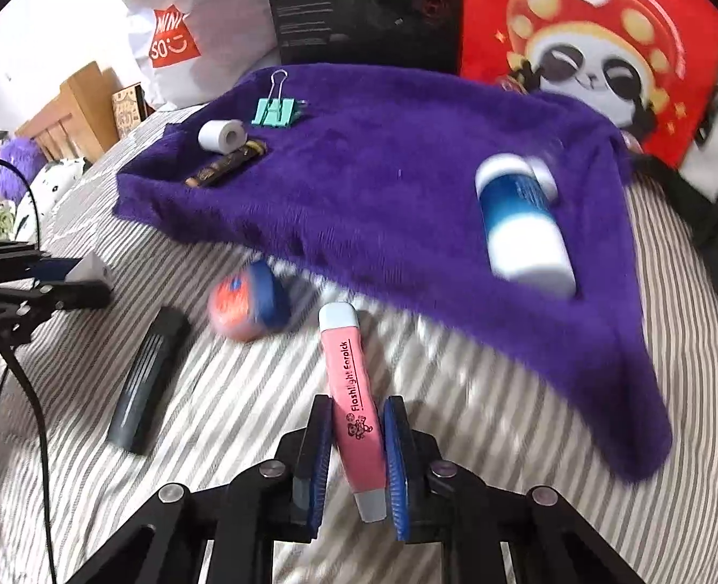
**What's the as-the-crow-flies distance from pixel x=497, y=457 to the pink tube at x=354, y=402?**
6.0 centimeters.

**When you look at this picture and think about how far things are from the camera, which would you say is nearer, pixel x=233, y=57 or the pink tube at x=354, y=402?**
The pink tube at x=354, y=402.

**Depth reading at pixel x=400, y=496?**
6.9 centimeters.

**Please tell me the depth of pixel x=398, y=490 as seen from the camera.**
7.1 centimeters.

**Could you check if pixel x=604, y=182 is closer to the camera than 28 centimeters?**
Yes.

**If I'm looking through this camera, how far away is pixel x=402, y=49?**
26.3 centimeters.

